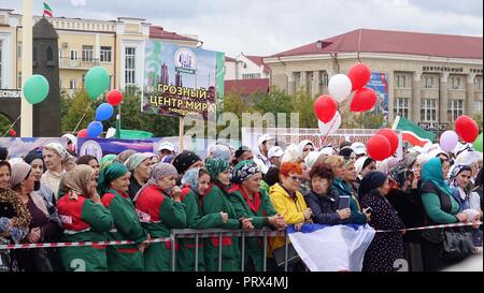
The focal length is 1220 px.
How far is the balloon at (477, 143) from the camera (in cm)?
1119.5
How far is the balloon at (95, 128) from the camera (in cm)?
2193.8
